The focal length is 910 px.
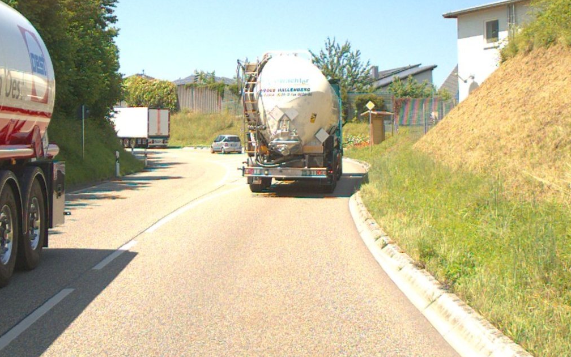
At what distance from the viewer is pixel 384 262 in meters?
11.4

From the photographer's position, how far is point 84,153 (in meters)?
39.0

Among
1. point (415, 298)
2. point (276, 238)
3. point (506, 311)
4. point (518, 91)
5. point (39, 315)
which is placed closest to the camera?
point (506, 311)

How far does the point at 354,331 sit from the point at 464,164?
1319 centimetres

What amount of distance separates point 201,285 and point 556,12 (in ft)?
58.4

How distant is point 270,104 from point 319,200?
2.84 metres

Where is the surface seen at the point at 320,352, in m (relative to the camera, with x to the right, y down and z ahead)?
(0.25, 1.18, 6.64)

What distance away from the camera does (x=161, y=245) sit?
13.2 metres

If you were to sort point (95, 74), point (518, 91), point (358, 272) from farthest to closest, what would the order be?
point (95, 74), point (518, 91), point (358, 272)

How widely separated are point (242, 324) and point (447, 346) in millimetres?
1650

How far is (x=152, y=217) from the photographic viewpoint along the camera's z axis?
1782 cm

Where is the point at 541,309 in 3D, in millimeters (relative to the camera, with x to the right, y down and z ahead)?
(1862, 910, 6926)

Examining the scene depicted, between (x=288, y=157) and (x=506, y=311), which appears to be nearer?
(x=506, y=311)

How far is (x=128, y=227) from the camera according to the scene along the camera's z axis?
1583 cm

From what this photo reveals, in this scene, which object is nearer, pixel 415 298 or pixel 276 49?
pixel 415 298

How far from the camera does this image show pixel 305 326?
768 cm

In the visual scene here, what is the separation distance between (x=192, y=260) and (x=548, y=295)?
207 inches

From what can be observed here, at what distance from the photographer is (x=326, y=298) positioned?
29.4ft

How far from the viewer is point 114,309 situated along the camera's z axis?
8.21 meters

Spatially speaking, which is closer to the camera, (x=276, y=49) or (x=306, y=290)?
(x=306, y=290)

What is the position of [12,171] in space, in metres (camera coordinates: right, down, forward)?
(-2.93, -0.06, 9.64)

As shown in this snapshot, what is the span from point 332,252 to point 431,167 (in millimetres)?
10513

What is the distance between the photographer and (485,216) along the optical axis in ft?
38.6
